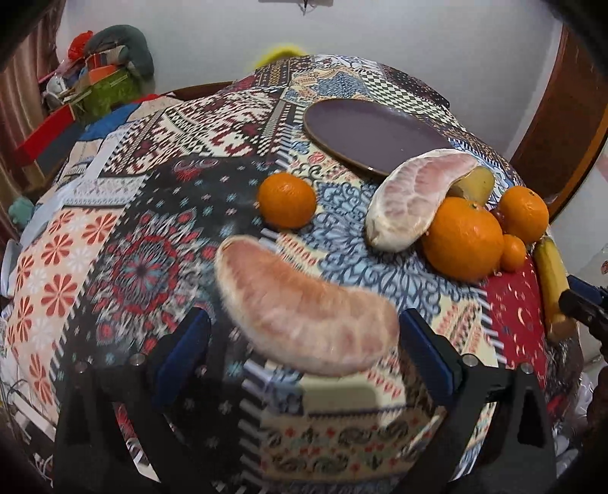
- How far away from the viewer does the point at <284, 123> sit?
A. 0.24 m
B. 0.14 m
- A
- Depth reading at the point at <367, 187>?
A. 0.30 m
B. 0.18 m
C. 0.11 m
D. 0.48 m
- B
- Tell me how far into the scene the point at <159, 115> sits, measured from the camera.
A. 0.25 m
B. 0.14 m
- A
